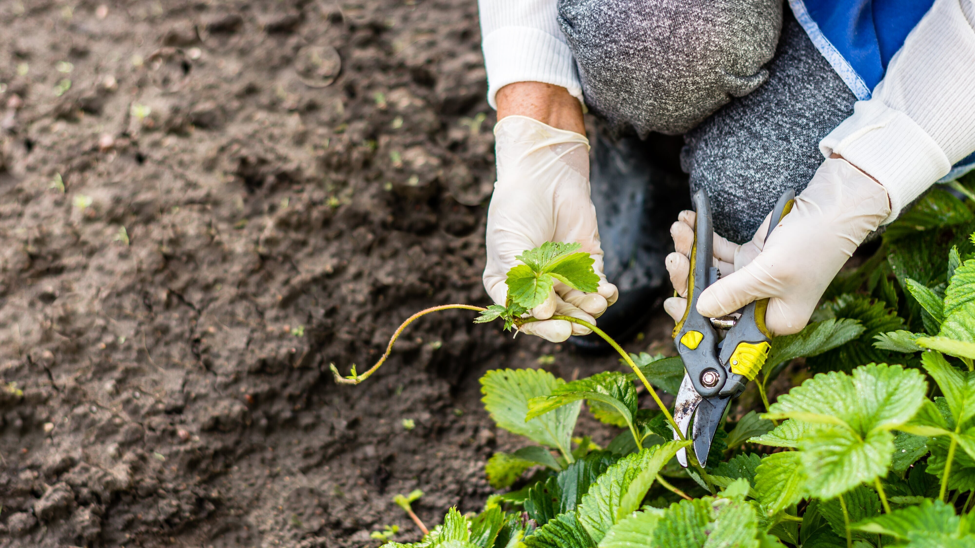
Estimate the actual length of the pruning shears. Answer in mm. Format: JSON
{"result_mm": 192}
Quick one: is the pruning shears under 120 millimetres wide? Format: JSON
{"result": true}
Find the real distance, not the image one, between the green stalk seen at [519, 325] and the white latex glove seen at [785, 250]. Answer in mm. Format: JSON
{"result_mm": 197}
What's the camera's distance to the green stalk seen at [519, 325]? Answer in mm. Format: JSON
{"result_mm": 555}
